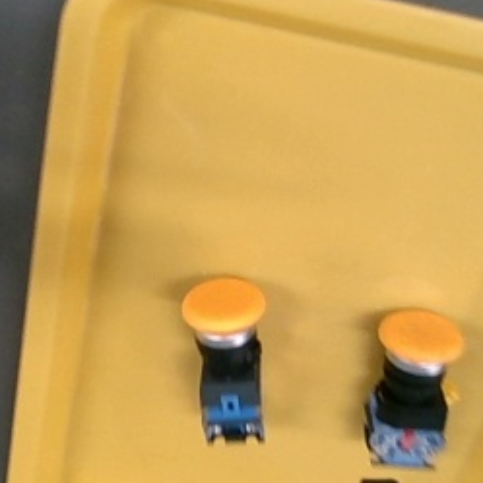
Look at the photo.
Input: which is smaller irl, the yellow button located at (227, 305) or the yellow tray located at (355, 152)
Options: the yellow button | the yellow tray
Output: the yellow button
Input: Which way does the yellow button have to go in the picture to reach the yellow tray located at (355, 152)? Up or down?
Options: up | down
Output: up
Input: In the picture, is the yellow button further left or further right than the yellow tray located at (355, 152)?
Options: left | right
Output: left
